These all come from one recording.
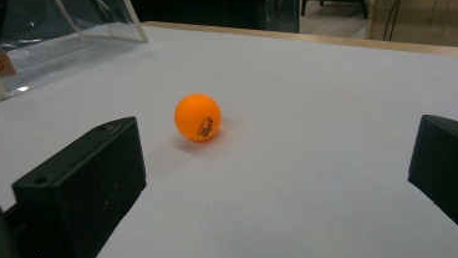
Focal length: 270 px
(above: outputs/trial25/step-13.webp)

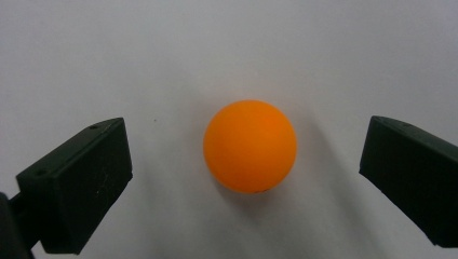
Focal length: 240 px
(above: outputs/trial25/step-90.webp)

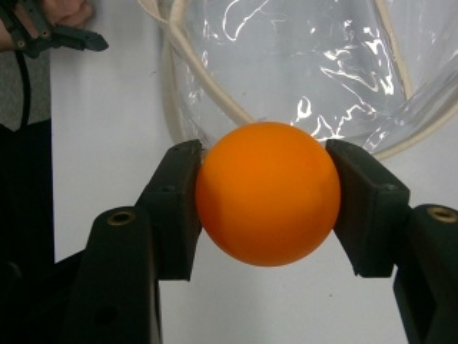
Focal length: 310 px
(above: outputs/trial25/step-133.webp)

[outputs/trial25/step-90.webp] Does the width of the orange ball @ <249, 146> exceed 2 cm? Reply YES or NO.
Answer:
YES.
